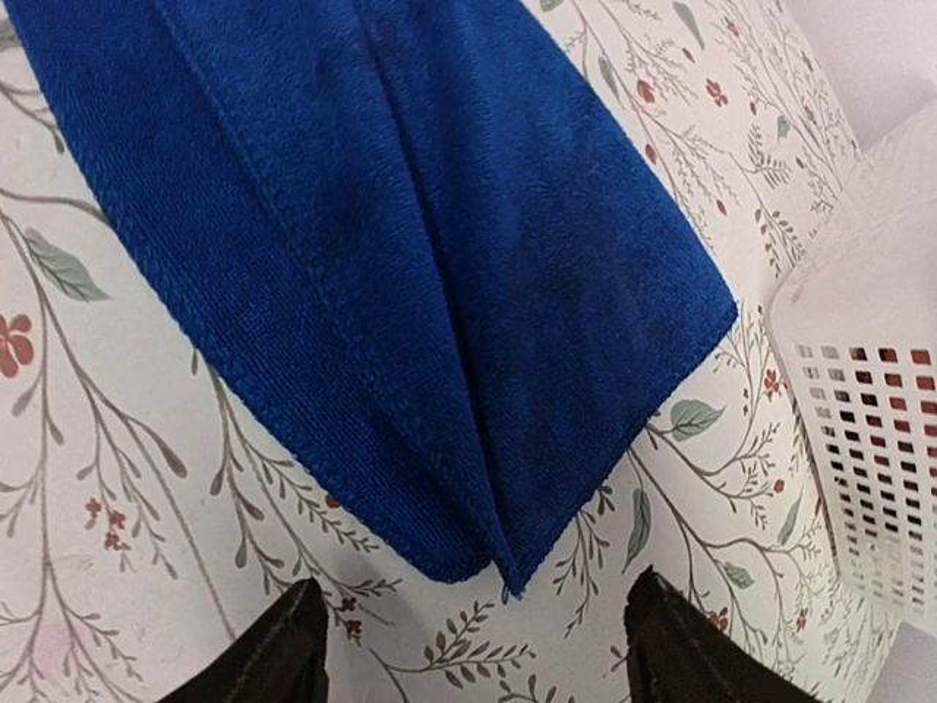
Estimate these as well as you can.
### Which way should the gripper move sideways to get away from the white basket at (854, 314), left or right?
left

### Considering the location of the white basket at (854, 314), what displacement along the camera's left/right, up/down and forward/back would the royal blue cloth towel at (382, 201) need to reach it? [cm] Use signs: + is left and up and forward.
[-15.7, -2.4, 2.4]

